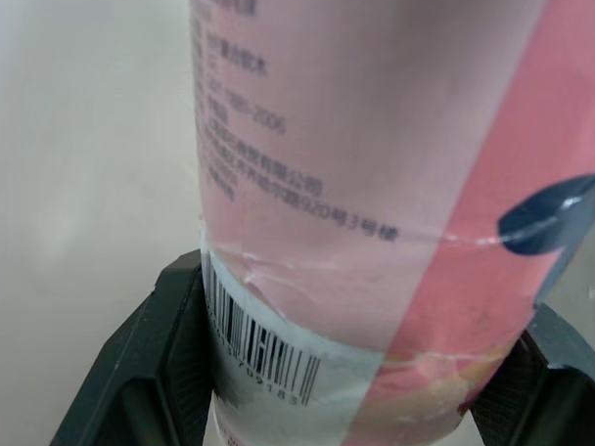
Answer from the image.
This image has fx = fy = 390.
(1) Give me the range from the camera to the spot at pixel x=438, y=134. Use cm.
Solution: Its depth is about 4.4 cm.
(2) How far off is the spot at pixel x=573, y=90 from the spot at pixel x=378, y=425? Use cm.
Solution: The distance is about 5.5 cm.
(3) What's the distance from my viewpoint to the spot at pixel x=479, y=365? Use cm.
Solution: Depth: 6.0 cm.
